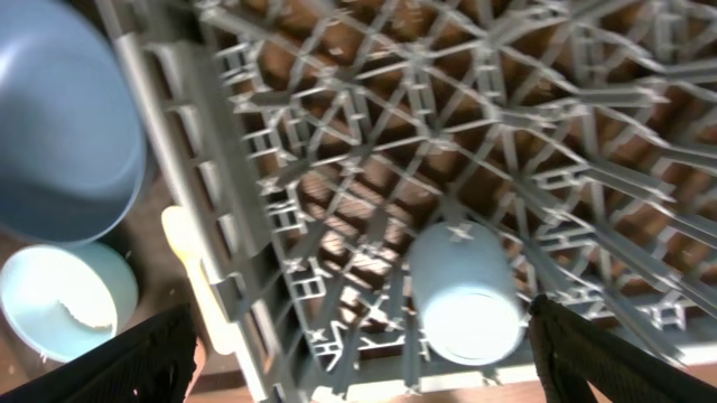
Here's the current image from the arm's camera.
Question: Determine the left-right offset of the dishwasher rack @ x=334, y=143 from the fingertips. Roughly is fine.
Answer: 0.02 m left

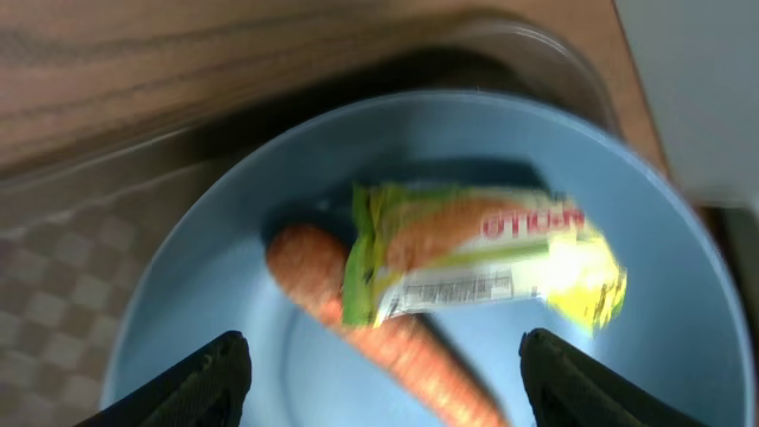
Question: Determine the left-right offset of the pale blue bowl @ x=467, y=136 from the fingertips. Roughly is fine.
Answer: 0.03 m right

